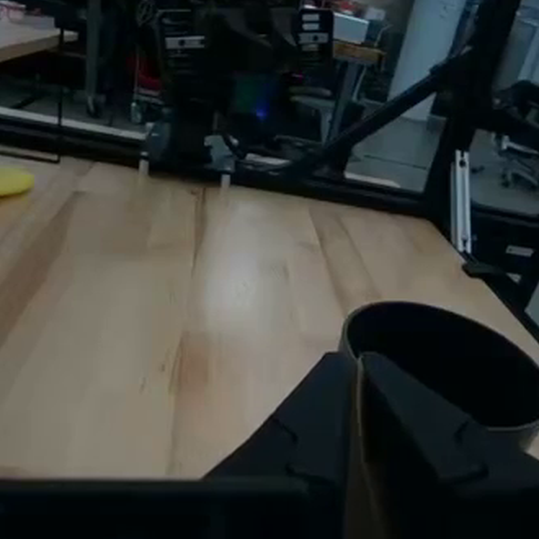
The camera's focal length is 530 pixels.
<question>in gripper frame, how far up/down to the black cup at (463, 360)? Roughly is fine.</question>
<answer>Move the gripper 0.04 m down.</answer>
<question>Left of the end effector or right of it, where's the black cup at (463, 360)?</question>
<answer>Easy: right.</answer>
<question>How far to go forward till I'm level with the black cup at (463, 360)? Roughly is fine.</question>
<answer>About 0.09 m, forward only.</answer>
